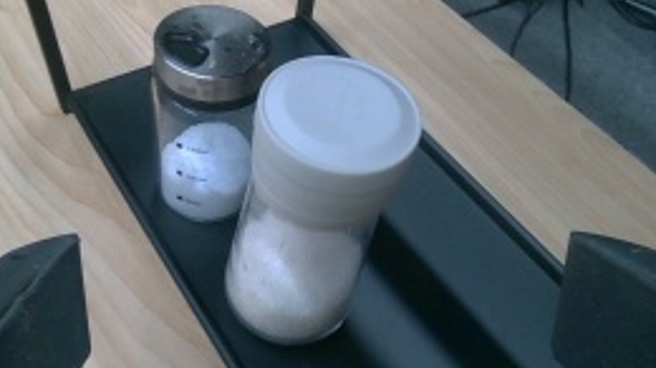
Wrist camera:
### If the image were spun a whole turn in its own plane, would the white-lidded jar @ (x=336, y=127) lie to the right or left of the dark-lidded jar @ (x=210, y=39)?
right

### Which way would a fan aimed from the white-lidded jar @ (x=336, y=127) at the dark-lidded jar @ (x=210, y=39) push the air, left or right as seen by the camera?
left

